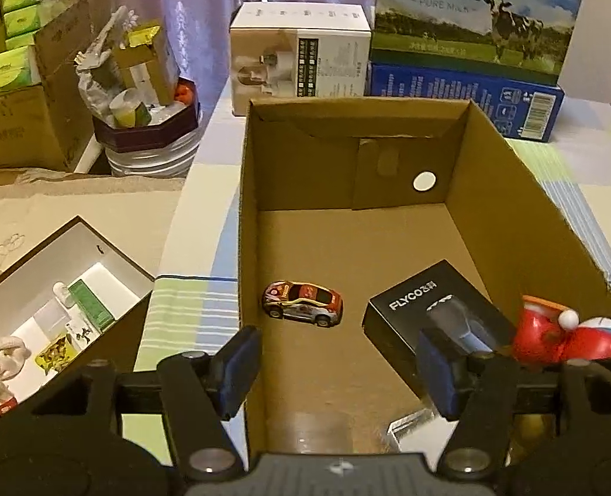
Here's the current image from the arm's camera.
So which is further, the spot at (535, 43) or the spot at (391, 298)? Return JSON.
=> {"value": "spot at (535, 43)"}
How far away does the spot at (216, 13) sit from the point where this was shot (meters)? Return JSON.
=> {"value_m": 1.427}
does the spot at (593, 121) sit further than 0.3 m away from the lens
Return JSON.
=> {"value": true}
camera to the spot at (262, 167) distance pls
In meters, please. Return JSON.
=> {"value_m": 0.412}
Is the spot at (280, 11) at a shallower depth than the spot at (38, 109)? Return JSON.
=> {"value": true}
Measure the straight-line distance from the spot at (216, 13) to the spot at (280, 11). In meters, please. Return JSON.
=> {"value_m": 1.076}
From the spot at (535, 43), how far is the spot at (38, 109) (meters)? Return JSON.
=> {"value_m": 1.045}
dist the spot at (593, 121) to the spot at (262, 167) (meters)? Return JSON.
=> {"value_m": 0.618}
